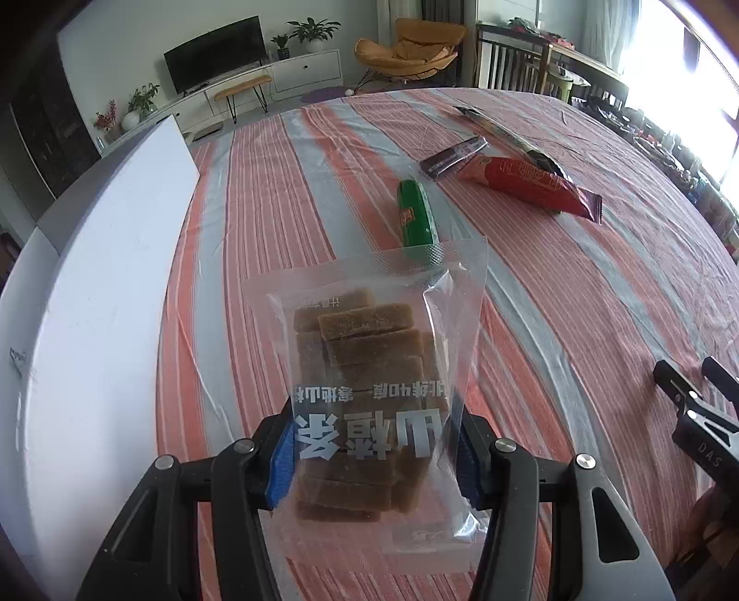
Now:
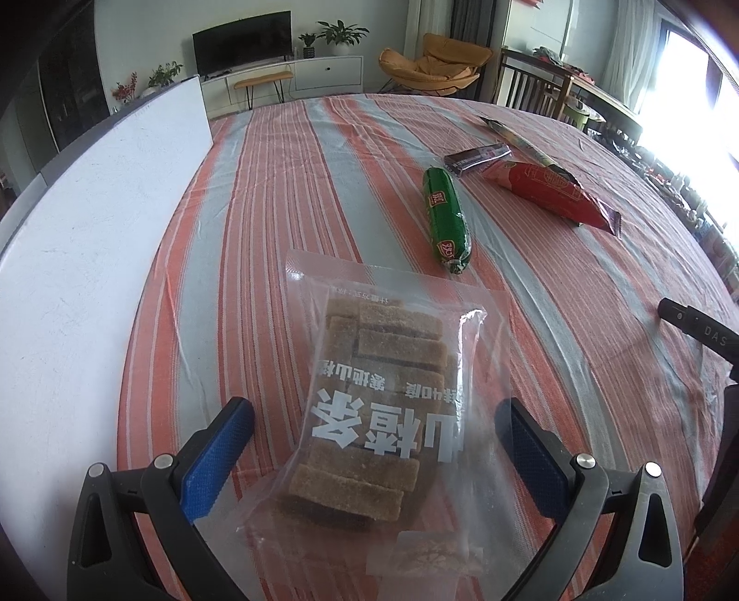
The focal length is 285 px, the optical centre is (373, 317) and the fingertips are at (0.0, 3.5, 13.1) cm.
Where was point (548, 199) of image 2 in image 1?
[525, 192]
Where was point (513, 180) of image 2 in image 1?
[489, 177]
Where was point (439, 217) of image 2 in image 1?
[410, 234]
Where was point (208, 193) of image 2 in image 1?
[202, 230]
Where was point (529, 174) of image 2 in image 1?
[504, 169]
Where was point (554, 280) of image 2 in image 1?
[533, 276]
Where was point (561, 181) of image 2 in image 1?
[537, 172]
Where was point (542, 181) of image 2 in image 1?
[517, 175]
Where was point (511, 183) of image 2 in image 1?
[487, 180]
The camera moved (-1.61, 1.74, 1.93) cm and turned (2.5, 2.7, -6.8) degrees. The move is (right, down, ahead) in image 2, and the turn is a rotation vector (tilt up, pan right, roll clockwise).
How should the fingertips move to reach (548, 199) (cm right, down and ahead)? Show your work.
Same point in image 1: (525, 192)
Lens distortion: too large to triangulate
Depth ≈ 19.5 cm
Right of the camera ≈ 15.0 cm
Down from the camera ≈ -10.1 cm
Offset = (right, down, depth) − fingertips = (15.0, -10.1, 19.5) − (0.0, 3.5, 13.1) = (15.0, -13.6, 6.4) cm
Would closing now pinch that exact spot? no
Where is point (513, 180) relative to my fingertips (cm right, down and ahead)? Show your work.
Same point in image 1: (489, 177)
Lens distortion: too large to triangulate
Depth ≈ 20.7 cm
Right of the camera ≈ 12.3 cm
Down from the camera ≈ -12.0 cm
Offset = (right, down, depth) − fingertips = (12.3, -12.0, 20.7) − (0.0, 3.5, 13.1) = (12.3, -15.5, 7.6) cm
Would closing now pinch that exact spot? no
